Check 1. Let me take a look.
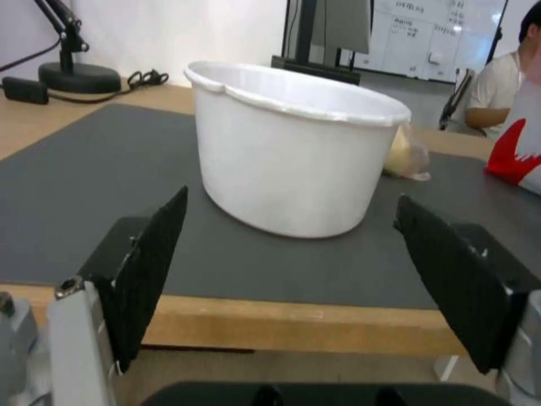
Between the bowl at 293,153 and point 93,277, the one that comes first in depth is point 93,277.
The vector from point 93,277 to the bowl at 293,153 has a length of 0.151 m.
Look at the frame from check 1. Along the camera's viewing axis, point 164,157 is 0.336 m out.
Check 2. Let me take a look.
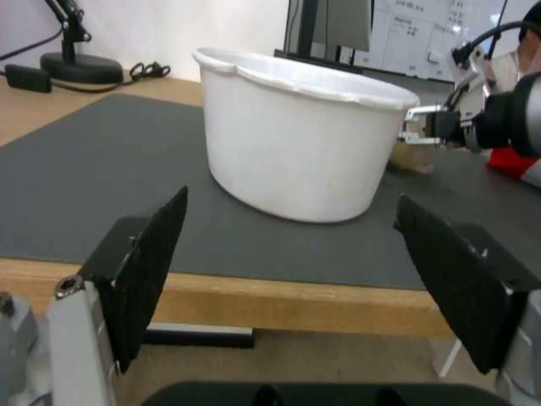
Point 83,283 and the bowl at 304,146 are 0.162 m apart.
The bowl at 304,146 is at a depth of 0.209 m.
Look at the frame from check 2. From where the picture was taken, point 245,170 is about 0.235 m away.
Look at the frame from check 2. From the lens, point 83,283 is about 0.076 m away.
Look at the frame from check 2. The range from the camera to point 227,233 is 0.215 m.
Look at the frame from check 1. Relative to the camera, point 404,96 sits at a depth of 2.999 m.
